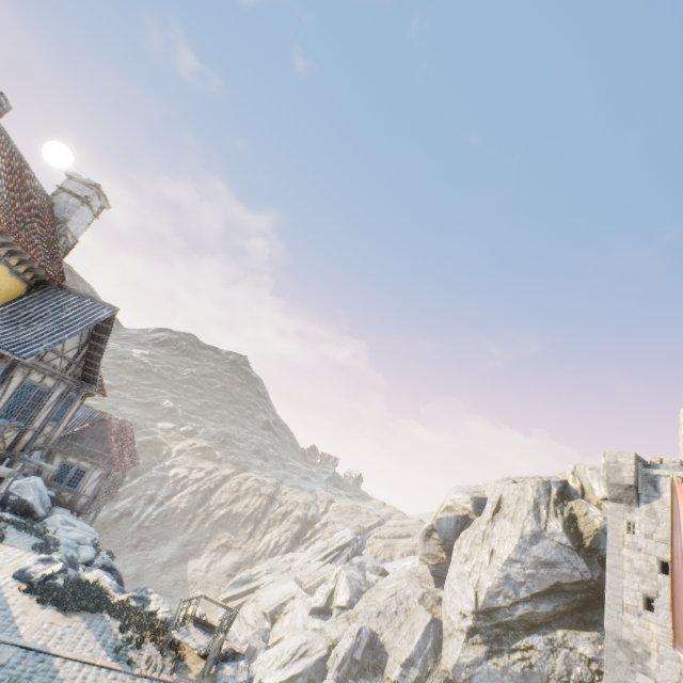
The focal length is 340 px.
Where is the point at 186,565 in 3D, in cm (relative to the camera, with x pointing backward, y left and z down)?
(-4081, 1856, 2672)

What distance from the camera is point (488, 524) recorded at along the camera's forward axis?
27.6m

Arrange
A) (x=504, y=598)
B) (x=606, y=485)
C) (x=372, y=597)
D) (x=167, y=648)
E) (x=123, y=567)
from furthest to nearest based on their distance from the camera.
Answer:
(x=123, y=567), (x=372, y=597), (x=504, y=598), (x=606, y=485), (x=167, y=648)

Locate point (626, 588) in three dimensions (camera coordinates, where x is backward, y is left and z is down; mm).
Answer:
(-18094, -15125, 13090)

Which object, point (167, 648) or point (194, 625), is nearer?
point (167, 648)

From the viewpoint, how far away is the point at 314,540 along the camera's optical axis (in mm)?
50844

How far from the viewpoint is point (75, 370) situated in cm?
1348

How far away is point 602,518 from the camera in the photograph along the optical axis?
22.1 metres

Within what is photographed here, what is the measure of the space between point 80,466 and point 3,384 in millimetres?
16299

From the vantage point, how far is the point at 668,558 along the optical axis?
1738cm

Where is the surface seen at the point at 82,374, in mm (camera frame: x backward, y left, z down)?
(-14086, 10674, 1343)

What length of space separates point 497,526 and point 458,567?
4672 millimetres

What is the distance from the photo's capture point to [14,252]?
1060 cm

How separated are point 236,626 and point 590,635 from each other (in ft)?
100

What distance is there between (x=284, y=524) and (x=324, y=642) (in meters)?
26.5

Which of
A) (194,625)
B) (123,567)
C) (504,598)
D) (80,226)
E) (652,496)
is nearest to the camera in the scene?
(194,625)

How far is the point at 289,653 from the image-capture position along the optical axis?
88.7 feet

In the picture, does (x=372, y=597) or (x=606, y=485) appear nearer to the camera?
(x=606, y=485)

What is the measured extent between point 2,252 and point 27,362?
3.49m

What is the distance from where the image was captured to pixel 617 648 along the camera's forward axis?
17.3 m

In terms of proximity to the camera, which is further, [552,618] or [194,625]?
[552,618]

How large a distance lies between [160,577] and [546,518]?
129 ft

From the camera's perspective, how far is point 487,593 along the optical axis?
22.9 metres
